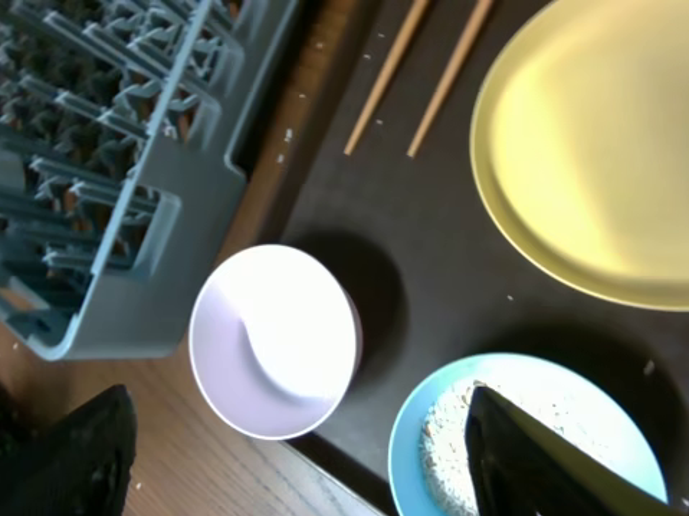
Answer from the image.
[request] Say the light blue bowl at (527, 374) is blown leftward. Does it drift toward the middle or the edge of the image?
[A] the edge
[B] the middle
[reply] B
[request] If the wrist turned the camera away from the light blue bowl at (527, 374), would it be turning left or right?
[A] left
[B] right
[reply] A
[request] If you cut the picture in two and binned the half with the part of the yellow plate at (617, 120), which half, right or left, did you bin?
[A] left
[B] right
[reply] B
